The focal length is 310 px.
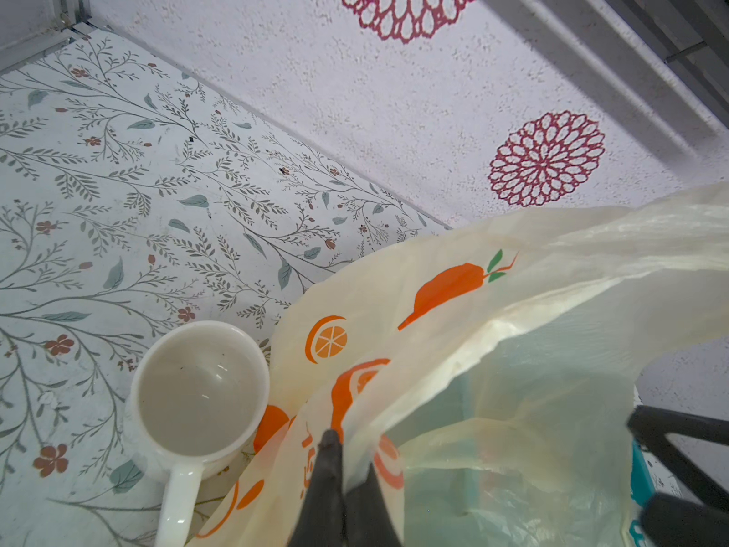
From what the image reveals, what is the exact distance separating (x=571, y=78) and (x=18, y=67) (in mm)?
681

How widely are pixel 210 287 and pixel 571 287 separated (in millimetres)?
306

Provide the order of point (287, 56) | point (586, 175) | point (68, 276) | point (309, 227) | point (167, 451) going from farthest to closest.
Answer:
point (586, 175) > point (287, 56) > point (309, 227) > point (68, 276) > point (167, 451)

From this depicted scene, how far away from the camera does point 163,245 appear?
30.3cm

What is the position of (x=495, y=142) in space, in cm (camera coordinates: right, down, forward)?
(21.5, -20.3, 51.7)

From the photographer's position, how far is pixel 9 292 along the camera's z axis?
22.4 centimetres

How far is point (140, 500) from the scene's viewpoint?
8.21 inches

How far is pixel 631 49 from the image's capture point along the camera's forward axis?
405 millimetres

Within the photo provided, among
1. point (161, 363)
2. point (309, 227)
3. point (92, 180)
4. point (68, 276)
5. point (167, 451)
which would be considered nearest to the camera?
point (167, 451)

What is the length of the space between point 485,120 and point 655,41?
0.198 meters

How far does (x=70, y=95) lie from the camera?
0.331 m

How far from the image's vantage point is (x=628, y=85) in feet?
1.427

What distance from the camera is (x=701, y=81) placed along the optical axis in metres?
0.336

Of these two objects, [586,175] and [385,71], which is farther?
[586,175]

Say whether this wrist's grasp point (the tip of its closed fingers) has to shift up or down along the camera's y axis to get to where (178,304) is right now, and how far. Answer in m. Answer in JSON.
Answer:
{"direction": "up", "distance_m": 0.023}

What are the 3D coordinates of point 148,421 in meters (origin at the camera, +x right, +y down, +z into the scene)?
(-0.128, 0.082, 0.175)

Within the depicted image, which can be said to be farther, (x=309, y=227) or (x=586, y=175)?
(x=586, y=175)

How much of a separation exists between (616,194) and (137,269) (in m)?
0.720

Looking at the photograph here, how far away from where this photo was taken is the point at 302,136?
0.515m

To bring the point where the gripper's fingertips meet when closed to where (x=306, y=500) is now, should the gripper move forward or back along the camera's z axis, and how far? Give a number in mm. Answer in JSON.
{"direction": "back", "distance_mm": 26}

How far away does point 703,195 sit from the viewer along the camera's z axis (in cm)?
11.7

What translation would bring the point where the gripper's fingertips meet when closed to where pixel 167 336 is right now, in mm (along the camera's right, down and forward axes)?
(-120, -13, 96)

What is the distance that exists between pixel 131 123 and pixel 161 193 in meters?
0.104

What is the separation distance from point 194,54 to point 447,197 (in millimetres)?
478

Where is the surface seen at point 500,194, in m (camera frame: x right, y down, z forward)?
(0.252, -0.138, 0.585)

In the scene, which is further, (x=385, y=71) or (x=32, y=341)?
(x=385, y=71)

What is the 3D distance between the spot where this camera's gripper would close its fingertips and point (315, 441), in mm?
16
